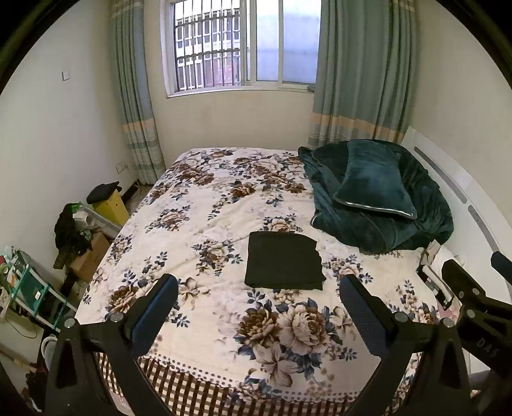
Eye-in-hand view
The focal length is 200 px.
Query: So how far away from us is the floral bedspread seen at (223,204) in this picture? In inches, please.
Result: 38.3 inches, roughly.
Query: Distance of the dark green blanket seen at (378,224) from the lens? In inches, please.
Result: Maybe 28.0 inches.
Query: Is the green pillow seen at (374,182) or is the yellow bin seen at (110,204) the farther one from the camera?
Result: The more distant is the yellow bin.
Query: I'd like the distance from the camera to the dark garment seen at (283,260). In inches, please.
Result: Maybe 29.4 inches.
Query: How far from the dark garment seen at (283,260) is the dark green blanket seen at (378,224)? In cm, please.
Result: My estimate is 42.5 centimetres.
